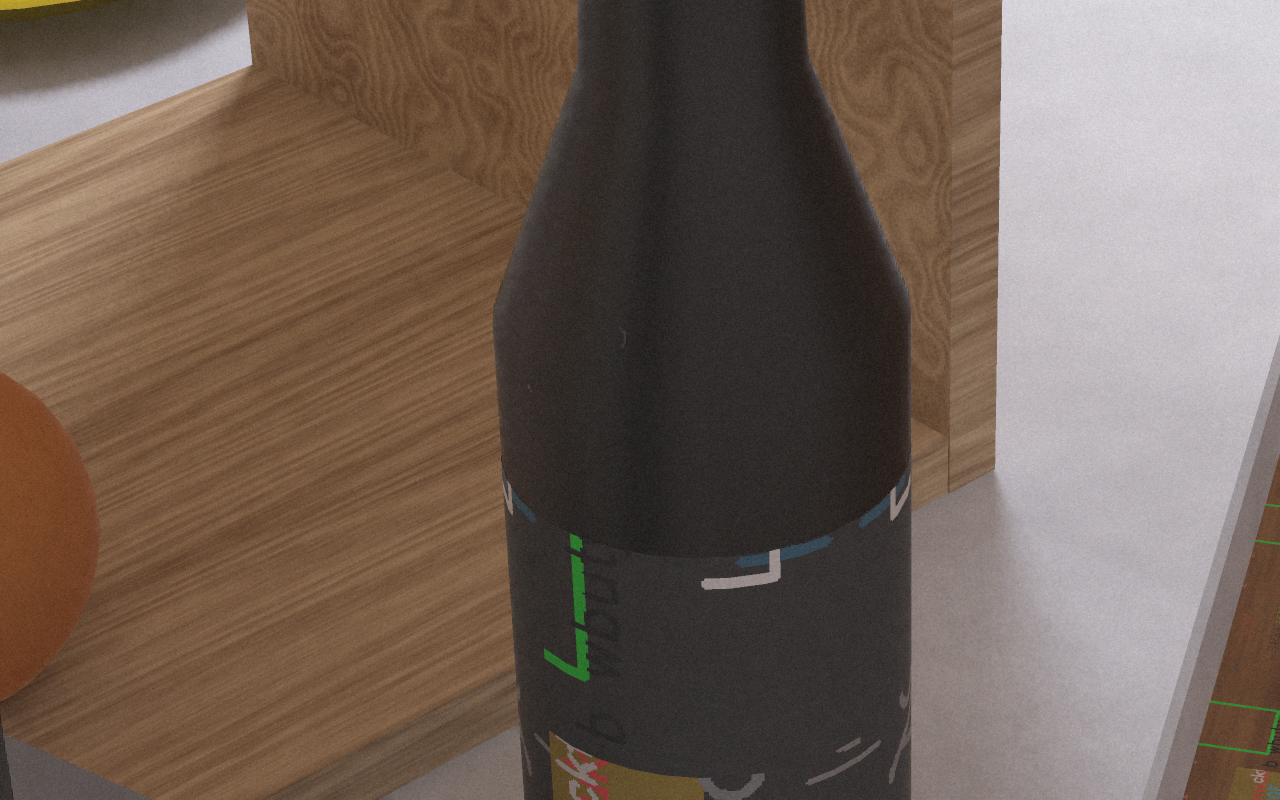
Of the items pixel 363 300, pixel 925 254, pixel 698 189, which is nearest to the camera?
pixel 698 189

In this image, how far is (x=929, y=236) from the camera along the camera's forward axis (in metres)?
0.710

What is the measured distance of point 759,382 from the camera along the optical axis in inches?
19.76

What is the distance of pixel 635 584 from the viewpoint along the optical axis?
0.519 m

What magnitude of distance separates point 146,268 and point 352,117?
7.9 centimetres

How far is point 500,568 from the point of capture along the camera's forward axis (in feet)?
2.282

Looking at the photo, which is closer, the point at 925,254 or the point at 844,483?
the point at 844,483

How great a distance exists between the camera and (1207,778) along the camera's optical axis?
5.371ft

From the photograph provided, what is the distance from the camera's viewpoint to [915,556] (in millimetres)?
717

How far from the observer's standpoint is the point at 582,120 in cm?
50.3

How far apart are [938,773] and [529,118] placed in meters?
0.206

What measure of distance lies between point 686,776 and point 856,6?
213 mm

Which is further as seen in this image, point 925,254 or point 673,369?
point 925,254

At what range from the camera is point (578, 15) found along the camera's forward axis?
50.1 centimetres

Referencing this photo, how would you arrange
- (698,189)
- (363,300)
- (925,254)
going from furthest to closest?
(363,300), (925,254), (698,189)

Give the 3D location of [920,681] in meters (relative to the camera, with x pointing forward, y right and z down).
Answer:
(0.682, 0.052, 0.052)

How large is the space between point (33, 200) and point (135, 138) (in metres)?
0.035

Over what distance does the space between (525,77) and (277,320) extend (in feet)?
0.250

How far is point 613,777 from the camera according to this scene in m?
0.539

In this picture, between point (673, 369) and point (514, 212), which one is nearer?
point (673, 369)

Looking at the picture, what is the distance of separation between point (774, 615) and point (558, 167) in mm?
71

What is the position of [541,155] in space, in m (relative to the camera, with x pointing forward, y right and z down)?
(0.802, -0.021, -0.053)

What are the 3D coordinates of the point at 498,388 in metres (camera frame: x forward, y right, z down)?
(0.529, -0.020, -0.002)
